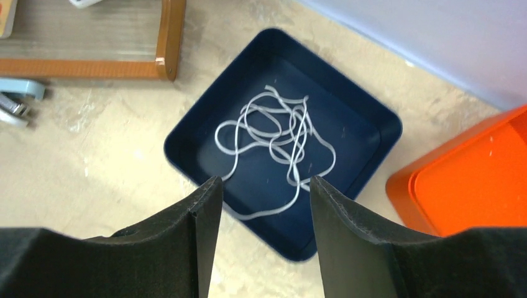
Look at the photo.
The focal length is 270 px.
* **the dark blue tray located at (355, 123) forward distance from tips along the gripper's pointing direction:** 15.2 cm
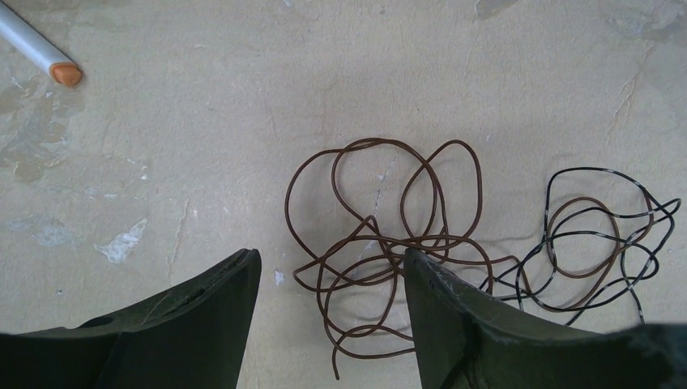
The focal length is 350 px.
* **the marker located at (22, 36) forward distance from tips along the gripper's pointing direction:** 9.5 cm
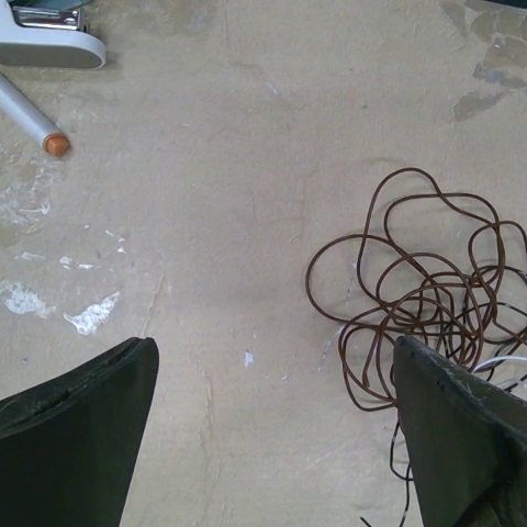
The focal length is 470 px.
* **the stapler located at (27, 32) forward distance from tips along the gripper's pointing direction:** 15.7 cm
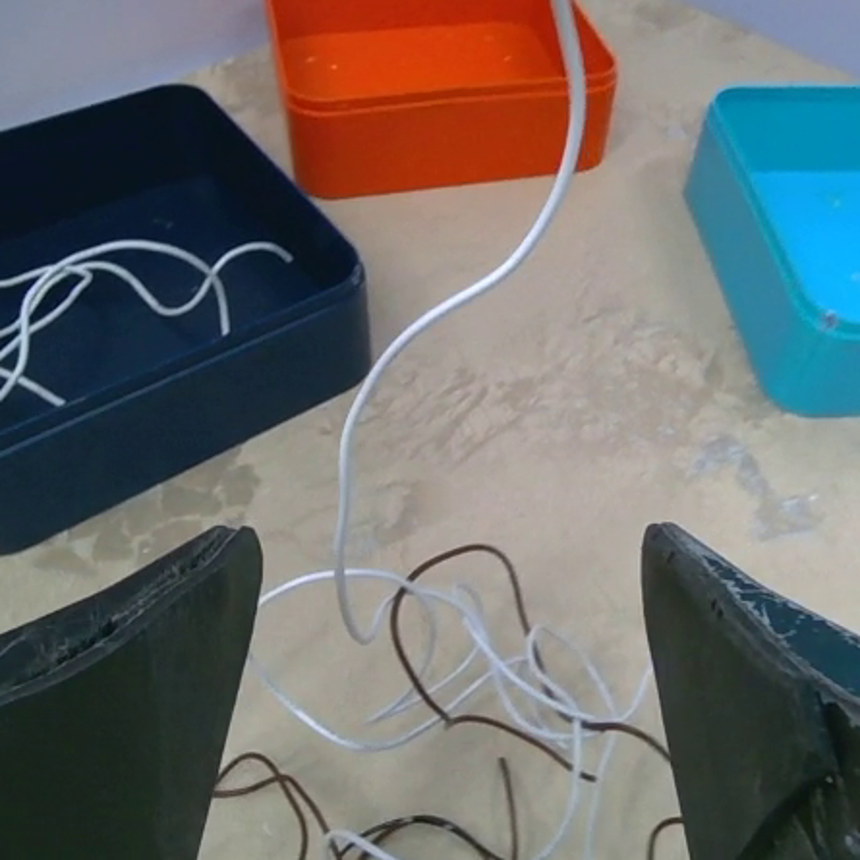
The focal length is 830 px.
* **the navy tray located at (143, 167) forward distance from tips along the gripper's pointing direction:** 30.9 cm
